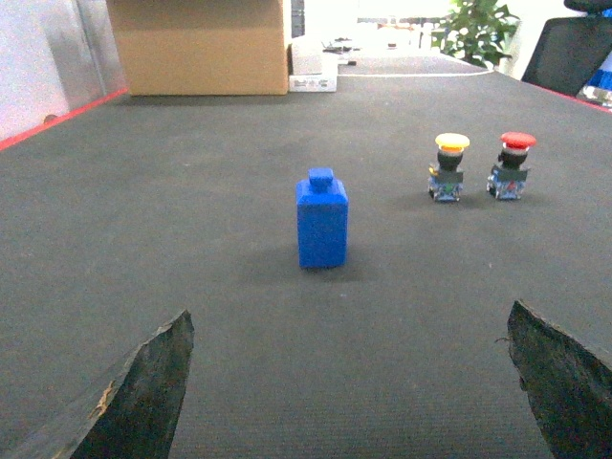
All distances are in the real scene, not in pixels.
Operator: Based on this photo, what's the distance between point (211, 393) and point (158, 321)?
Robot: Straight line: 8.9 cm.
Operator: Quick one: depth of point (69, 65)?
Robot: It's about 97.5 cm away.
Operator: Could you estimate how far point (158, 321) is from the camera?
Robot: About 31.8 cm.
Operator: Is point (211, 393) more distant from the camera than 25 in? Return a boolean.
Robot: False
